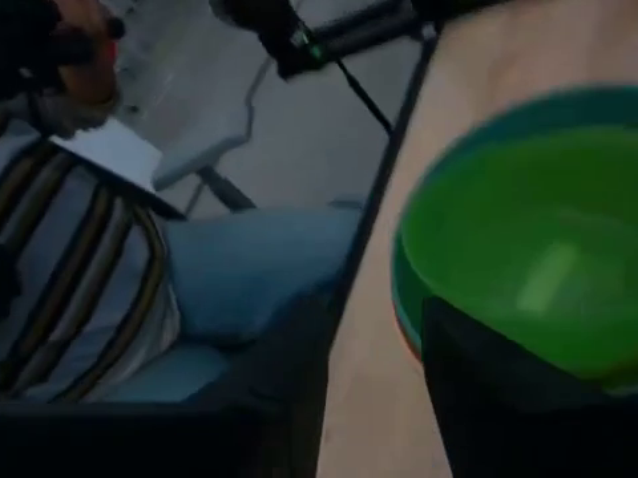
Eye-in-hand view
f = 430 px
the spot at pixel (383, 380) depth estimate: 31.9 centimetres
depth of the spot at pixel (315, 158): 151.3 centimetres
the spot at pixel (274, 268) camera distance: 64.3 centimetres
